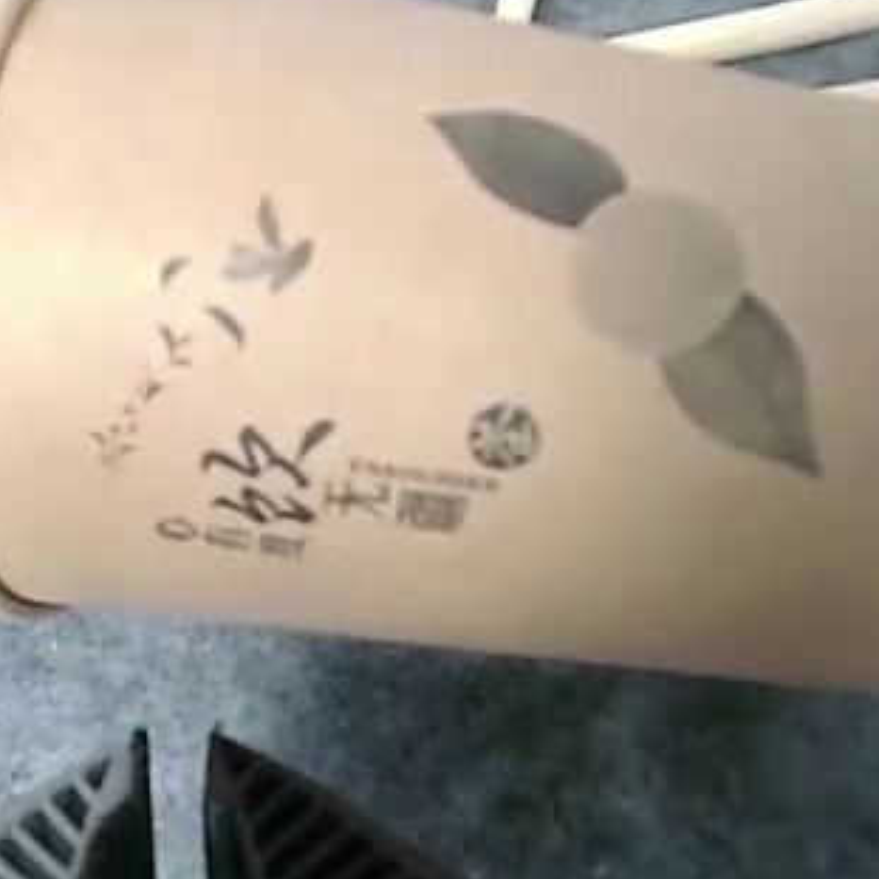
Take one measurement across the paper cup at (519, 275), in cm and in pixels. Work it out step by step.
Real size ≈ 4.9 cm
Edge pixels: (455, 646), (561, 36)
Size in pixels = √((561 - 455)² + (646 - 36)²) = 619 px
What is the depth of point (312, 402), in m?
0.09
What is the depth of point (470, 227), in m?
0.09
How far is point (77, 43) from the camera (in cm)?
9.6
